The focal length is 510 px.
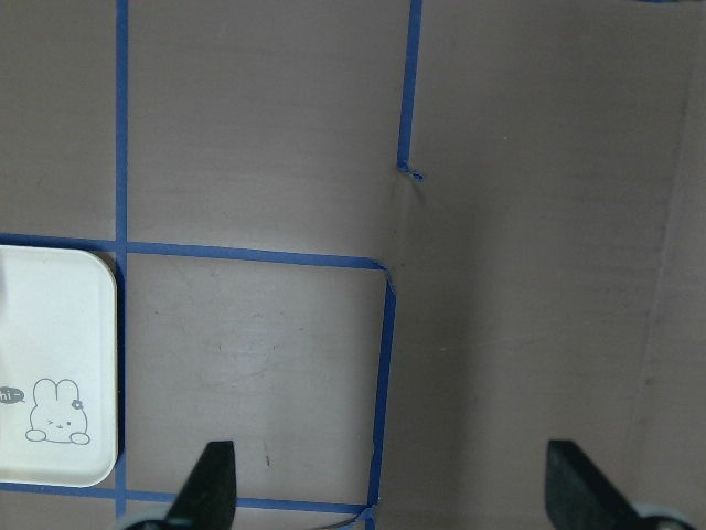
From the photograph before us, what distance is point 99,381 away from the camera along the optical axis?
468 millimetres

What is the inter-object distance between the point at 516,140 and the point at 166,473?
0.442 metres

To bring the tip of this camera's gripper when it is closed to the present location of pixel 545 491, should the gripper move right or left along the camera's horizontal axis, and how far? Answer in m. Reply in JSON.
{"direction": "right", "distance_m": 0.042}

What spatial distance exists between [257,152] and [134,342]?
8.09 inches

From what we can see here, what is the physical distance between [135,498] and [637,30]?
615mm

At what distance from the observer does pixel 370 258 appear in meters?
0.454

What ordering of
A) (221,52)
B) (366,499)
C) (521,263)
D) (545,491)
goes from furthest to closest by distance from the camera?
(366,499) > (521,263) > (221,52) > (545,491)

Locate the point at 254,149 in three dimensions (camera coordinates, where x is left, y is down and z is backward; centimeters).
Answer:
(8.7, -10.1, -43.8)

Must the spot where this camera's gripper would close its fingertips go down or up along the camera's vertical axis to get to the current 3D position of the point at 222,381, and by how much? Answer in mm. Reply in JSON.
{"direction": "down", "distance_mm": 48}

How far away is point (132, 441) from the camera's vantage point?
480 millimetres

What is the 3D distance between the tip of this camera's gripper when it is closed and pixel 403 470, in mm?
355

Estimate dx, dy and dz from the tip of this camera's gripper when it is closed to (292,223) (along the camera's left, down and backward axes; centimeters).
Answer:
(6.8, -9.6, -28.8)

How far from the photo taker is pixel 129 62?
0.426 meters

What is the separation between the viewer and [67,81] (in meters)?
0.428

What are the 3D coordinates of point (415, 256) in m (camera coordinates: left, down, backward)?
(-0.053, -0.009, -0.454)

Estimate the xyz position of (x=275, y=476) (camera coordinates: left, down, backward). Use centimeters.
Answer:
(7.7, 19.9, -48.7)

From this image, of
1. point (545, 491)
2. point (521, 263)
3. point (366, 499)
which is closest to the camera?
point (545, 491)

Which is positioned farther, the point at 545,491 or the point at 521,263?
the point at 521,263

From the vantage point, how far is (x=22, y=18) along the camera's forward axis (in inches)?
16.51

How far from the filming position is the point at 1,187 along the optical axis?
44.1 centimetres

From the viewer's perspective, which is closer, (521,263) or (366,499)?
(521,263)

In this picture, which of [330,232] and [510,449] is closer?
[330,232]

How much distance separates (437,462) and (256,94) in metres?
0.371

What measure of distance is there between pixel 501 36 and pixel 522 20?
21 mm

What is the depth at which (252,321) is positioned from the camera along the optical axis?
1.517 ft

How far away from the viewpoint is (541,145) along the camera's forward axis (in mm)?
439

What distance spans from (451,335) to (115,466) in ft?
1.115
